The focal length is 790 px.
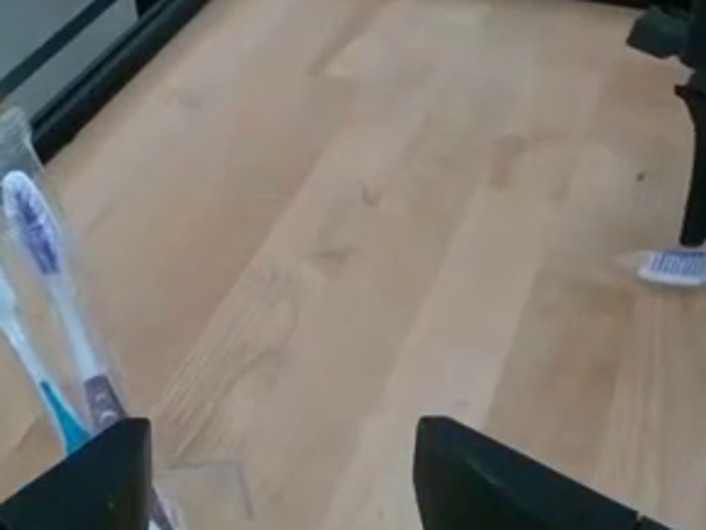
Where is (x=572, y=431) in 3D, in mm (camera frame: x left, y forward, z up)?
(-93, 363, -73)

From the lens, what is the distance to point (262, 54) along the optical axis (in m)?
0.575

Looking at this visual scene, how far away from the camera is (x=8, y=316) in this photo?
21.5cm

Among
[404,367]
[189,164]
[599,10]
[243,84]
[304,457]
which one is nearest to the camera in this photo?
[304,457]

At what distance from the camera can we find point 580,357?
39.2cm

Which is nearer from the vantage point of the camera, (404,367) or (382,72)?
(404,367)

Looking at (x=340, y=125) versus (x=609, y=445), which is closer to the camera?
(x=609, y=445)

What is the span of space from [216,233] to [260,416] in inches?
4.97

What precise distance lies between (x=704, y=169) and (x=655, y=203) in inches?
2.37

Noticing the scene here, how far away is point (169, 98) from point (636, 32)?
11.14 inches

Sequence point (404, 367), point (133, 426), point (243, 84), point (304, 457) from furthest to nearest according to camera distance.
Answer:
1. point (243, 84)
2. point (404, 367)
3. point (304, 457)
4. point (133, 426)

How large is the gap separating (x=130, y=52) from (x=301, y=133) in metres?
0.147

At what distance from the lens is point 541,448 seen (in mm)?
356

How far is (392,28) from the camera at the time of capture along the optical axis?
60.2cm

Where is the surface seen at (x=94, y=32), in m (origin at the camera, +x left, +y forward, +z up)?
(0.777, 2.315, 0.701)

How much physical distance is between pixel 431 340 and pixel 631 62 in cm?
28.2

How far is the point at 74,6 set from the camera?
7.925 feet

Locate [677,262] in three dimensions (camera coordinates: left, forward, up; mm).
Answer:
(-161, 436, 0)

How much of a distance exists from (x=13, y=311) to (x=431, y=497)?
155 mm

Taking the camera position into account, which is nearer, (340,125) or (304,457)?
(304,457)

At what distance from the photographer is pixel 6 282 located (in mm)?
212

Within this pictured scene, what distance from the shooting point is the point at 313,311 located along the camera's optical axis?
407mm

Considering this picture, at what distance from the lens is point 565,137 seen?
511 millimetres
